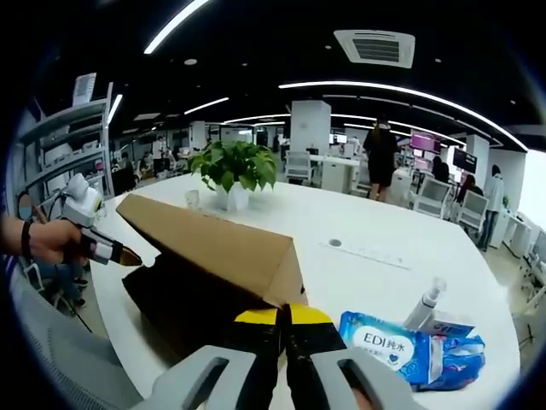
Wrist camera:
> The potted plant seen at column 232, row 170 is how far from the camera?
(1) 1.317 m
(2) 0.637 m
(2)
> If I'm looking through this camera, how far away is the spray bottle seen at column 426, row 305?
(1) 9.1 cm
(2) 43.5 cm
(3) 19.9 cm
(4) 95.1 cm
(3)
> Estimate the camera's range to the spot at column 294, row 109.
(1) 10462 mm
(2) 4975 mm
(2)
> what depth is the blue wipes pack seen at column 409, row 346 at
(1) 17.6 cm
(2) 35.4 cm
(1)
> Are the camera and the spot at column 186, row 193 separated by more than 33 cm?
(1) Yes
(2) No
(1)
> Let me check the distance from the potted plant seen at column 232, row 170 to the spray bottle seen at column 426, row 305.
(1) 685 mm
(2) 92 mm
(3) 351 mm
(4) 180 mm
(1)
